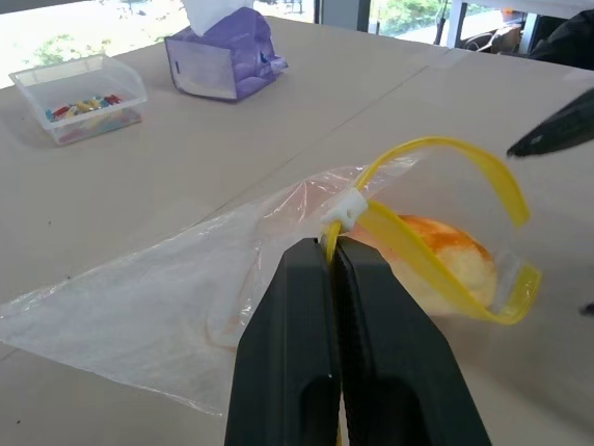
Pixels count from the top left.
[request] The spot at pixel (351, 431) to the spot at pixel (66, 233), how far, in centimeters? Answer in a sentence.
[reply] I get 25.4 cm.
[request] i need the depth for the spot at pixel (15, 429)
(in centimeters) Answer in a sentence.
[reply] That's 16.5 cm.
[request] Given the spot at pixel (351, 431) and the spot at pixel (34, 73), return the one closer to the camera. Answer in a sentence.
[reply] The spot at pixel (351, 431) is nearer.
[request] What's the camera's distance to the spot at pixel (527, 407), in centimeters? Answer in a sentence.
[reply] The depth is 17.6 cm.
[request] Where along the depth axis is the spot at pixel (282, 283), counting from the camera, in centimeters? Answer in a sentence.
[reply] I'd say 7.5 cm.
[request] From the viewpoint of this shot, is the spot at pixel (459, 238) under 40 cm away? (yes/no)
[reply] yes
